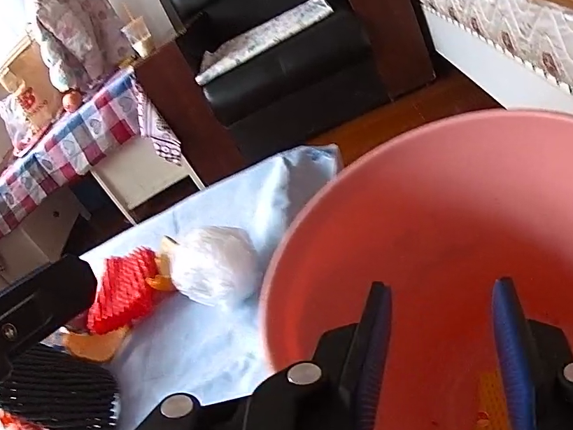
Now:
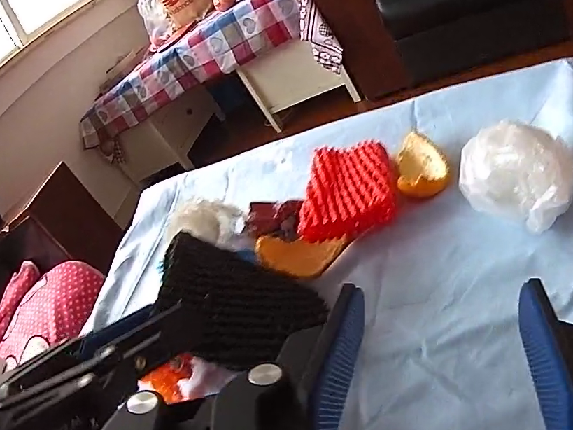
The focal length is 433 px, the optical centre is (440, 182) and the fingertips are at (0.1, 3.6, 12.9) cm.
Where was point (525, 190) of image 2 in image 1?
[212, 283]
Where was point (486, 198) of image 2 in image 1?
[194, 292]
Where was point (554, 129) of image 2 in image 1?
[256, 224]
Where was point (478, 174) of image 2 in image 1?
[181, 274]
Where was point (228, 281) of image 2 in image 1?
[43, 367]
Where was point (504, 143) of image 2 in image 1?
[190, 249]
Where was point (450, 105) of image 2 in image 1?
[200, 208]
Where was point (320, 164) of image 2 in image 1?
[106, 270]
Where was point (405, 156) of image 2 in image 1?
[163, 258]
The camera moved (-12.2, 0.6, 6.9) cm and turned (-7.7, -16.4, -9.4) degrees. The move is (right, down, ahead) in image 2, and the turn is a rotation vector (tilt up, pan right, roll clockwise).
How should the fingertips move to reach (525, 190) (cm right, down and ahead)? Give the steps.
Match in image 1: (212, 283)
Lens distortion: too large to triangulate
Estimated depth ≈ 21.7 cm
Right of the camera = (x − centre x) × depth / focal length = (525 − 440) × 21.7 / 433 = 4.3 cm
Down from the camera = (y − centre y) × depth / focal length = (190 − 182) × 21.7 / 433 = 0.4 cm
Offset = (right, down, depth) − fingertips = (4.3, 0.4, 21.7) − (0.1, 3.6, 12.9) = (4.2, -3.2, 8.8) cm
Between the fingers? no
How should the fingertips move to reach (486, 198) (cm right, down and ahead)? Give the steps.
Match in image 1: (194, 292)
Lens distortion: too large to triangulate
Estimated depth ≈ 22.8 cm
Right of the camera = (x − centre x) × depth / focal length = (486 − 440) × 22.8 / 433 = 2.4 cm
Down from the camera = (y − centre y) × depth / focal length = (198 − 182) × 22.8 / 433 = 0.8 cm
Offset = (right, down, depth) − fingertips = (2.4, 0.8, 22.8) − (0.1, 3.6, 12.9) = (2.3, -2.8, 9.9) cm
Between the fingers? no
